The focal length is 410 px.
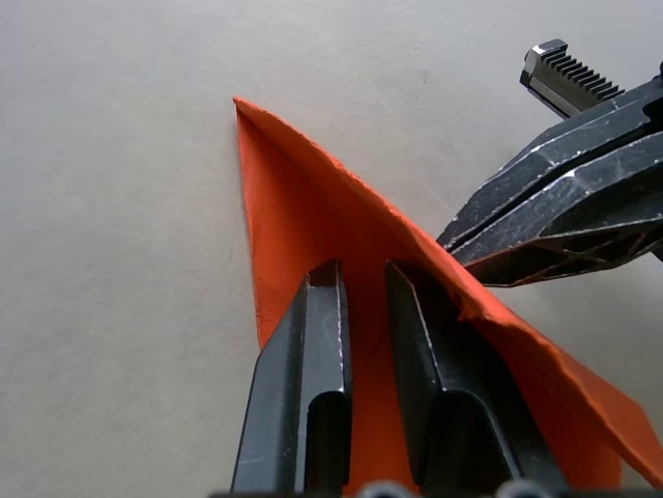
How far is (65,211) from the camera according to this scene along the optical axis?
0.094 meters

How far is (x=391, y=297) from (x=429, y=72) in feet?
0.387

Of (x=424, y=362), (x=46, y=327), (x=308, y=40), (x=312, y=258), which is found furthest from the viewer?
(x=308, y=40)

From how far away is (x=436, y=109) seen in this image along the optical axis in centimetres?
15.6

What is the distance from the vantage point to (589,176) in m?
0.080

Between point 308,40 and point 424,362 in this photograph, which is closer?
point 424,362

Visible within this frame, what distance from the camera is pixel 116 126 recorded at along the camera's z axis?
0.108 meters

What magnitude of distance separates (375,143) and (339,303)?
7.5 centimetres

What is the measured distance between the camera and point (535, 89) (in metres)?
0.141

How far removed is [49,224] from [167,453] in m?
0.057

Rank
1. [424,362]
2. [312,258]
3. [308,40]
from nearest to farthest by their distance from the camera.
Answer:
[424,362]
[312,258]
[308,40]

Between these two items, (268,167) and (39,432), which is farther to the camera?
(268,167)

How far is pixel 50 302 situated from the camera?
86 mm

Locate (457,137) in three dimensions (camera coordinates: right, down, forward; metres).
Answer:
(0.047, -0.042, 0.152)

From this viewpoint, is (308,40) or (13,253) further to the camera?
(308,40)

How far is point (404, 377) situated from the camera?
0.074m

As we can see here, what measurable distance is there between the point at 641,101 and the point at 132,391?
127mm

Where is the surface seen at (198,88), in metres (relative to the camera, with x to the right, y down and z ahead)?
(-0.040, -0.048, 0.123)

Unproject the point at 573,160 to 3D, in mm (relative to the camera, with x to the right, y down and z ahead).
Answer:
(51, -19, 85)

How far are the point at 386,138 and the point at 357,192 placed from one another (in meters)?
0.054

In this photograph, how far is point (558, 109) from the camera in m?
0.137

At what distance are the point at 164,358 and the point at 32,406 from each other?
2.4 cm

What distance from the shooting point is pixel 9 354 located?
0.080 meters
